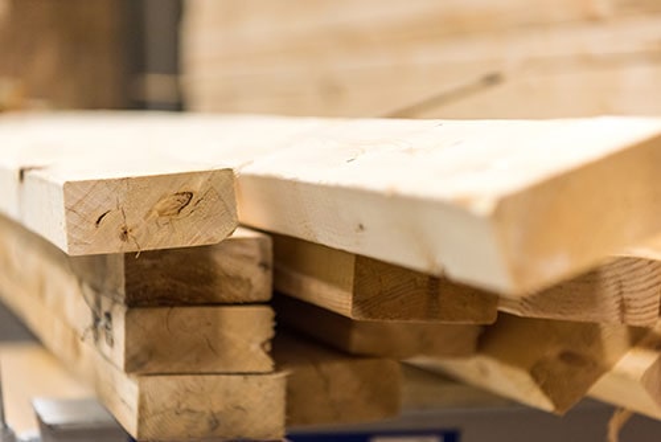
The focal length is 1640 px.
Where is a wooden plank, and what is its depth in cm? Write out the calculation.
Position in the image: (540, 360)
Opposite edges: (413, 363), (643, 334)
Size in the image = √((643 − 413)² + (363 − 334)²) = 232 px
Actual size ≈ 15.0 cm
Distance from the camera = focal length × actual size ÷ size in the image = 1640 × 15.0 ÷ 232 = 106.0 cm
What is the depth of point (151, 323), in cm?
99.7
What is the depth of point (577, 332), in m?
1.051
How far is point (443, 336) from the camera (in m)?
1.095
